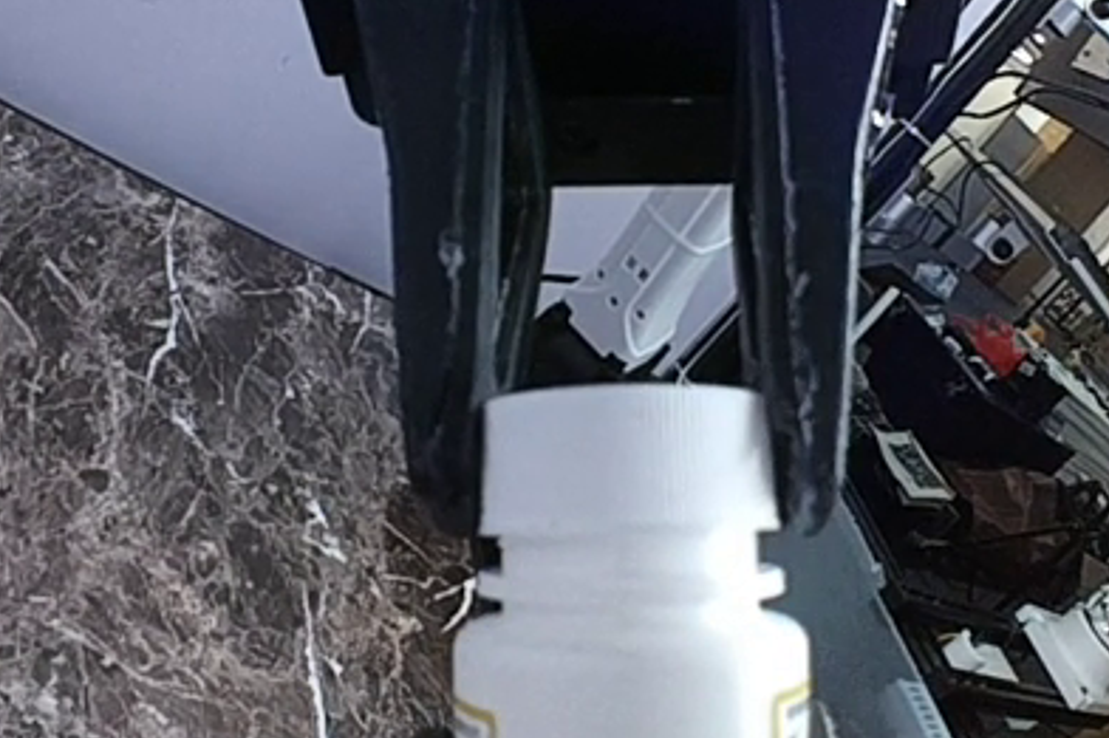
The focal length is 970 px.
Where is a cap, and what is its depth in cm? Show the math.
Location: (615, 456)
Edges: (486, 463), (771, 455)
Apparent size = sqrt((771 - 486)**2 + (463 - 455)**2) = 285 px
Actual size ~ 2.5 cm
Distance from the camera = focal length * actual size / apparent size = 970 * 2.5 / 285 = 8.5 cm
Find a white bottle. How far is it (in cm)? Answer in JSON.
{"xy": [632, 697], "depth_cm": 7.2}
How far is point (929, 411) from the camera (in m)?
3.560
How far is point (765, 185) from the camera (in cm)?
9.4
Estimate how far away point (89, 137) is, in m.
0.701
